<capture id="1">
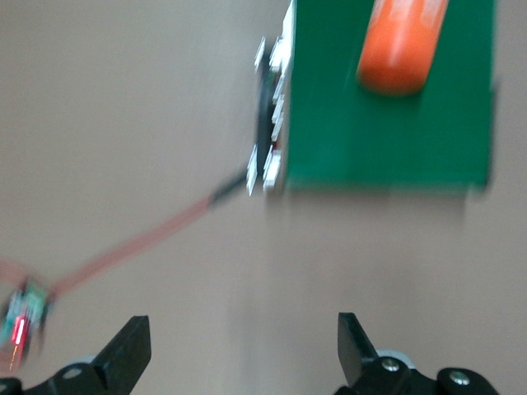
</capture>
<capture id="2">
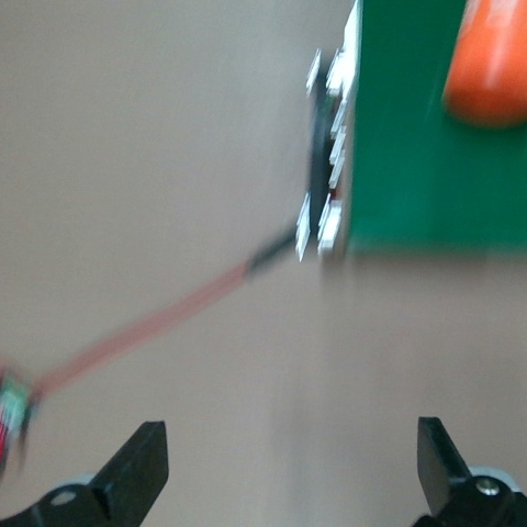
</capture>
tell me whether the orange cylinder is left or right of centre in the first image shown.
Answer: right
